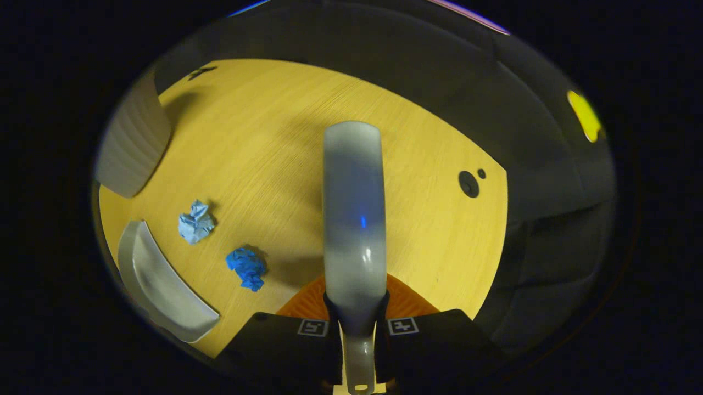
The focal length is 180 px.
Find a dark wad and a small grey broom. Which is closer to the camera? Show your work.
Dark wad: pixel (246, 267), depth ≈ 13.8 cm
Small grey broom: pixel (352, 214), depth ≈ 9.5 cm
Comparison: 9.5 < 13.8
Closer to the camera: small grey broom
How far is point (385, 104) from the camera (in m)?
0.279
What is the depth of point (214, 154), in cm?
18.3
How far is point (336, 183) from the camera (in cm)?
9.9
